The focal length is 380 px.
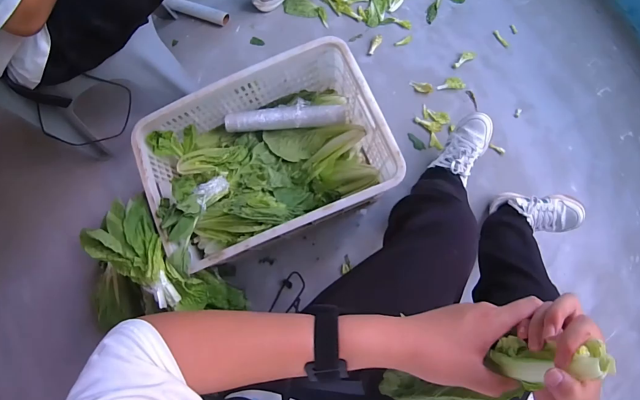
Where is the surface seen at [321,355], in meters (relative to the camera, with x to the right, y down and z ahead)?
(0.000, 0.133, 0.305)

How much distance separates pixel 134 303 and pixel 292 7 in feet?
3.361

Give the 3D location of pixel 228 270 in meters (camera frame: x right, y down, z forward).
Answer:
(-0.259, 0.199, 1.033)

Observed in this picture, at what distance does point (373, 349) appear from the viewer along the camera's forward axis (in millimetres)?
298

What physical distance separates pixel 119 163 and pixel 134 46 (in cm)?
46.3

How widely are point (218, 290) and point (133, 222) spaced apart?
23.5cm

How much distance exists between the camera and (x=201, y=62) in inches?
42.92

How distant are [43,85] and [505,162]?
4.022ft

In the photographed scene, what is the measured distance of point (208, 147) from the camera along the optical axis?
936mm

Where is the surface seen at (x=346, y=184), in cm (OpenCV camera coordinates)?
(6.3, -3.6, 92.0)

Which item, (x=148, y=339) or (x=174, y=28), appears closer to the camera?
(x=148, y=339)

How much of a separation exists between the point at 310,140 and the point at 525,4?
979mm

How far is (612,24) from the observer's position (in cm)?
112.7

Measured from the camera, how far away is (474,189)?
3.454 feet

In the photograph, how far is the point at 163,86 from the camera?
887 millimetres

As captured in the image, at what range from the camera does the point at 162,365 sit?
27.5 centimetres

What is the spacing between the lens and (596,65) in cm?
110.2

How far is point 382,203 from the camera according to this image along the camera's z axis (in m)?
1.038

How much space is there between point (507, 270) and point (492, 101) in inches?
25.15
